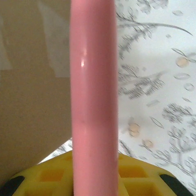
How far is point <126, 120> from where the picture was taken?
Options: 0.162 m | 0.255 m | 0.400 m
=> 0.162 m
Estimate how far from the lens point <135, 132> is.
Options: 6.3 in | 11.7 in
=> 6.3 in
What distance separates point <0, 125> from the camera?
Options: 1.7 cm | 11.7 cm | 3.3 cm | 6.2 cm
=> 6.2 cm
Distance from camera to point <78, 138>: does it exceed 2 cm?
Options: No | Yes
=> Yes
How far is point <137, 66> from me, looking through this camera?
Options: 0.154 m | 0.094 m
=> 0.154 m
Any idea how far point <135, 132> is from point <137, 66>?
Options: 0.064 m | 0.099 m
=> 0.064 m
